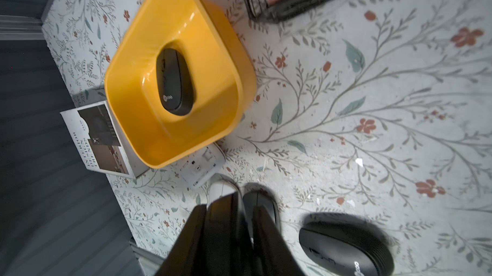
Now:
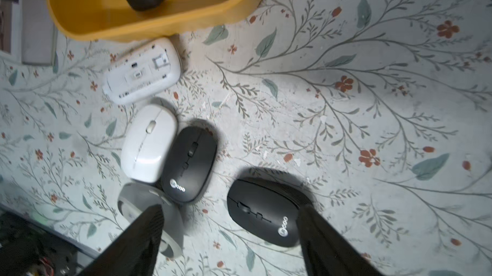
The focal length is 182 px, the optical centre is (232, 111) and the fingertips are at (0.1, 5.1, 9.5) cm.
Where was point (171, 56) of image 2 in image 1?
[213, 149]
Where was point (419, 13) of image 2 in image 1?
[419, 34]
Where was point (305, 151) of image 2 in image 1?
[355, 193]
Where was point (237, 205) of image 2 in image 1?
[309, 250]
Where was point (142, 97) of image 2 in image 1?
[207, 179]
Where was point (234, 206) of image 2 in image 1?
[308, 250]
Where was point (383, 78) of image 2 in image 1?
[407, 110]
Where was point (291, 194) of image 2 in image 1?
[356, 238]
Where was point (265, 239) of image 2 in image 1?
out of view
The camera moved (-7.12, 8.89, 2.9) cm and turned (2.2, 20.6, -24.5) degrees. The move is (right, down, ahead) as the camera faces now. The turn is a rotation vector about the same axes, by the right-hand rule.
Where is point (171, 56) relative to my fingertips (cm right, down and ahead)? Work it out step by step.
Same point in image 1: (213, 149)
Lens distortion: small, but non-square pixels can throw off triangulation
Depth by eye ≈ 21.5 cm
Right of the camera ≈ -7.1 cm
Down from the camera ≈ -6.0 cm
From the fingertips = (right, down, depth) - fingertips = (-7.1, -6.0, 21.5) - (0.1, 5.1, 9.5) = (-7.2, -11.1, 12.0) cm
Between the fingers? no
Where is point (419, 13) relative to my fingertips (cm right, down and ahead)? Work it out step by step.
Same point in image 1: (419, 34)
Lens distortion: small
Without the rotation = (419, 34) rotated by (-2.2, -20.6, 24.5) degrees = (327, 111)
Shift in y = 111 - 13 = 98 px
Pixels from centre = 111 - 111 = 0 px
Depth = (focal length × move down - pixels from centre × move ahead) / shift = (182 × 8.89 - 0 × 2.9) / 98 = (1617.98 - 0) / 98 = 1617.98 / 98 = 16.5 cm
Right of the camera ≈ 17.1 cm
Down from the camera ≈ -8.3 cm
From the fingertips = (right, down, depth) - fingertips = (17.1, -8.3, 16.5) - (0.1, 5.1, 9.5) = (17.0, -13.4, 7.0) cm
Between the fingers? no
